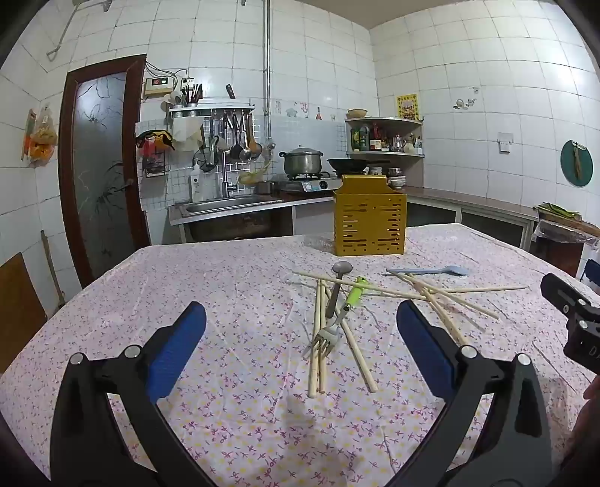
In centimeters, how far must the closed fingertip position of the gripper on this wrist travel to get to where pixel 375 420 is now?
12.4

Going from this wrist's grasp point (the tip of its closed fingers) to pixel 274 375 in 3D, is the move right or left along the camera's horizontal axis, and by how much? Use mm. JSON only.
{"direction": "left", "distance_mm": 23}

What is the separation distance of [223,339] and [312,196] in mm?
1096

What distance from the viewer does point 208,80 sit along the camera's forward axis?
1242mm

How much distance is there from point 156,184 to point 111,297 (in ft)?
4.033

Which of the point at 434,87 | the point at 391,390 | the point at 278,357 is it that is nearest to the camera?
the point at 391,390

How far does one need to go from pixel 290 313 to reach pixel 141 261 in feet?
1.314

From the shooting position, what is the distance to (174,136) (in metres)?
1.096

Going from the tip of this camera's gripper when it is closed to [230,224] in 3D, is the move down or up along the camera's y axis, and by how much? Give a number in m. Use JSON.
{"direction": "up", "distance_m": 0.105}

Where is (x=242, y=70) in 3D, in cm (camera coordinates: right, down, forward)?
(-42.6, -124.1, 134.4)

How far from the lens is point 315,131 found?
1.802m

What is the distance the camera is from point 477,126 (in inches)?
51.62

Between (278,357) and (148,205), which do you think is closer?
(278,357)

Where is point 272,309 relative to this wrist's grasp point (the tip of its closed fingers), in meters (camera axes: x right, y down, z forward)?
(-0.037, 0.061, 0.170)

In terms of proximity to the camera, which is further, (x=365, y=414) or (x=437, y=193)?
(x=437, y=193)

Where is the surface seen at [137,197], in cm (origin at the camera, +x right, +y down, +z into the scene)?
(-104.9, -27.0, 121.8)

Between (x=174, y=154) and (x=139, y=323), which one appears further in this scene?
(x=174, y=154)

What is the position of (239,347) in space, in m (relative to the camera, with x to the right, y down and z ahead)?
(-0.066, 0.119, 0.227)

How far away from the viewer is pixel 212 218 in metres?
0.969

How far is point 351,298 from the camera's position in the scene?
0.300 m

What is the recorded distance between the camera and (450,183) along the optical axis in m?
1.687

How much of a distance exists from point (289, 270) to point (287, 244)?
14.5cm

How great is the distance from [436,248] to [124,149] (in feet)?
5.489

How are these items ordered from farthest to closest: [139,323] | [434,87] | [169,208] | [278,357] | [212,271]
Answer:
[434,87] > [169,208] > [212,271] > [139,323] > [278,357]

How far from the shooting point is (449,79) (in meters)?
1.360

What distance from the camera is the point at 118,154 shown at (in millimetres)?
1077
